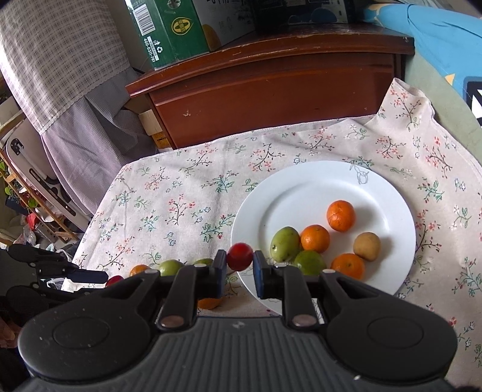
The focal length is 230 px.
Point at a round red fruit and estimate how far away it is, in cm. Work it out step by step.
Pixel: (240, 256)
Opposite edges: (233, 270), (246, 244)
Span in the image = √((246 - 233)² + (270 - 244)²) = 29 px
Real span ≈ 1.9 cm
Distance from the camera = focal length × real span / span in the image = 230 × 1.9 / 29 = 15.1 cm
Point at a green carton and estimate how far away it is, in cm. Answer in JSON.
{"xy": [171, 27], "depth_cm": 25.0}
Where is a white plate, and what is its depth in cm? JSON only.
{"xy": [301, 180], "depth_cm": 27.9}
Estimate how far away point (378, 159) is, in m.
0.276
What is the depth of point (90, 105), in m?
0.466
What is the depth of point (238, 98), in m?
0.345
